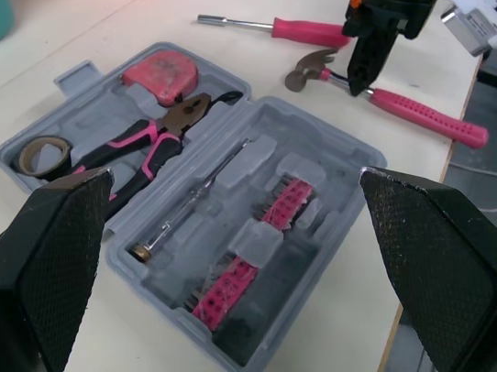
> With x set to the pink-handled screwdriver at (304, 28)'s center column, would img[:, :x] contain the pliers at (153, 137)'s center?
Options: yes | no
yes
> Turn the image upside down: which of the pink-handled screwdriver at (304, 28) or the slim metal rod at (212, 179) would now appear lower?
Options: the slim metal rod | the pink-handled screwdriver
the pink-handled screwdriver
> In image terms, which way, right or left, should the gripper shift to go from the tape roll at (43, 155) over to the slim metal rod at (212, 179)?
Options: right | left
right
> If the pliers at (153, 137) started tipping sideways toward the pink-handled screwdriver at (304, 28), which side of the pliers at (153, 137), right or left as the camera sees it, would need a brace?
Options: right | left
right
